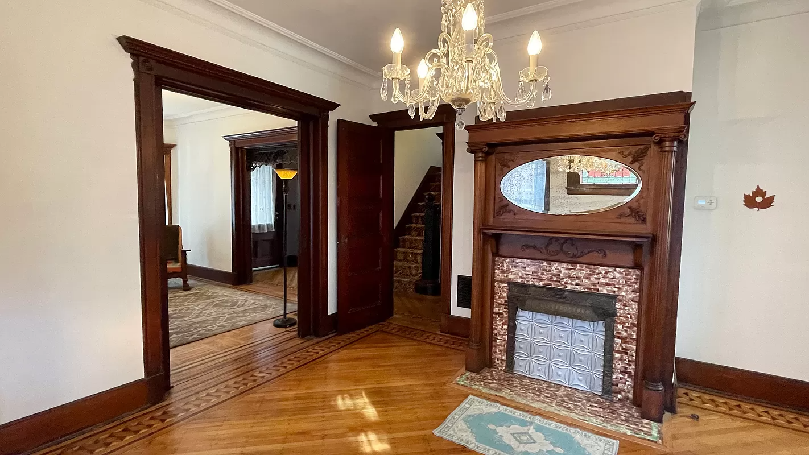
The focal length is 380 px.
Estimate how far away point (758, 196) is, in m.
2.730
